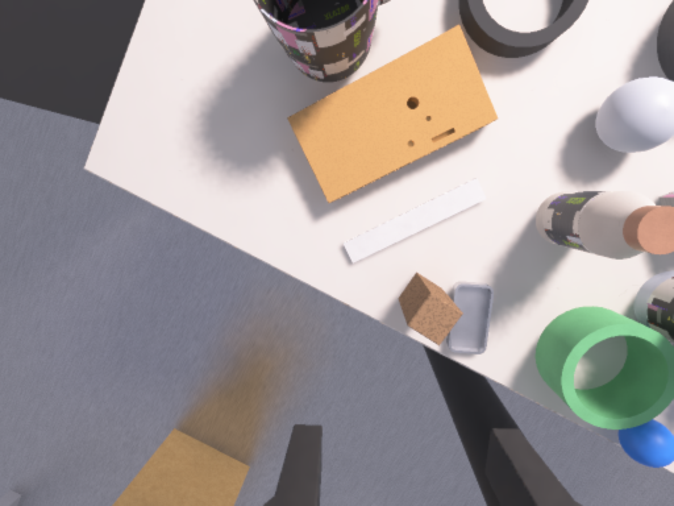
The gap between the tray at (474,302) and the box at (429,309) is 1.0 cm.
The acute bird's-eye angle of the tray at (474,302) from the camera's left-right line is 87 degrees.
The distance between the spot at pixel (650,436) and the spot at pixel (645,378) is 5.3 cm.
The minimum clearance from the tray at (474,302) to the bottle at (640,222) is 6.6 cm.
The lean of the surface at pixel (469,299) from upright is 90 degrees.
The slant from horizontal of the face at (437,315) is 0 degrees.
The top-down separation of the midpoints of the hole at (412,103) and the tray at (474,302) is 20.4 cm.
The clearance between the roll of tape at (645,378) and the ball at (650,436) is 2.2 cm.
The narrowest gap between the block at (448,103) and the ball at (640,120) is 8.1 cm.
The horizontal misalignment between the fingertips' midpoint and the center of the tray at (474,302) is 9.5 cm.
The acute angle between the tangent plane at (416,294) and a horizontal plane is 90 degrees.
